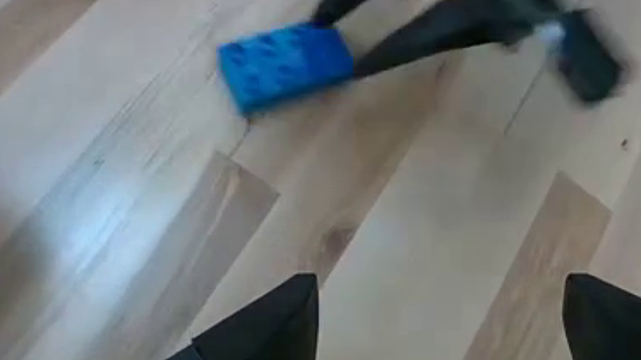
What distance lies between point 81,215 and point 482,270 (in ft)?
0.680

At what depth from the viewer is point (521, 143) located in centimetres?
33.2

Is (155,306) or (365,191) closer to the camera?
(155,306)

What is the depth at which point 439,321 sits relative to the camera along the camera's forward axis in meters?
0.293

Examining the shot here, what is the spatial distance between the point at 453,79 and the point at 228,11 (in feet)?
0.441

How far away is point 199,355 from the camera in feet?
0.236

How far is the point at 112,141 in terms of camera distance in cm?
28.0

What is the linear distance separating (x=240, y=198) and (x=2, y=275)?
0.353ft

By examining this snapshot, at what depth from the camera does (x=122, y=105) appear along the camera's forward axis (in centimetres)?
28.6

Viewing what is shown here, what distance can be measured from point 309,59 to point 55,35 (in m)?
0.122

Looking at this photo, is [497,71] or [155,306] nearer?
[155,306]

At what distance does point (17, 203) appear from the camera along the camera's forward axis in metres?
0.264

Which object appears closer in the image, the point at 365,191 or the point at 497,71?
the point at 365,191

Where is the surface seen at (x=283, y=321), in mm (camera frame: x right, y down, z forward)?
(-5, 21, 82)

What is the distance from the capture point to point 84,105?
0.282m

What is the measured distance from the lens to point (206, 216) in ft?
0.922

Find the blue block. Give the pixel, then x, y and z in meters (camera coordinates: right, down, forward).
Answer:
[281,67], at (-0.018, -0.056, 0.287)

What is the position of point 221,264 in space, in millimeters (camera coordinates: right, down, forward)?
(-47, 42, 276)
